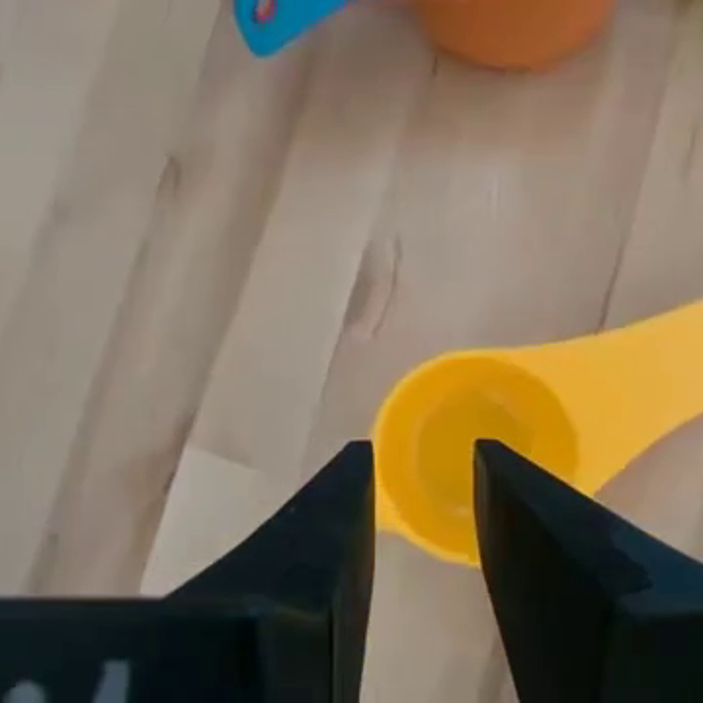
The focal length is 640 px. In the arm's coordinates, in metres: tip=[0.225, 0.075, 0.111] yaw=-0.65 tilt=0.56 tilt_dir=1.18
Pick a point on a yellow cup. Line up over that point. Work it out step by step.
Yellow cup: at (434, 434)
Spot straight below the gripper: (450, 468)
Gap right in the picture ≈ -0.005 m
Gap up in the picture ≈ 0.011 m
Picture right, in the arm's axes = (cos(yaw), sin(yaw)) = (cos(-0.65), sin(-0.65)) = (0.796, -0.605)
Picture up, in the arm's axes = (-sin(yaw), cos(yaw)) = (0.605, 0.796)
Move = gap right × picture right + gap up × picture up = -0.005 × (0.796, -0.605) + 0.011 × (0.605, 0.796) = (0.003, 0.012) m
Goal = tip + move = (0.225, 0.075) + (0.003, 0.012) = (0.228, 0.087) m
Distance to move = √(0.003² + 0.012²) = 0.012 m
Already lined up (within 0.02 m)? 0.012 < 0.02, so yes
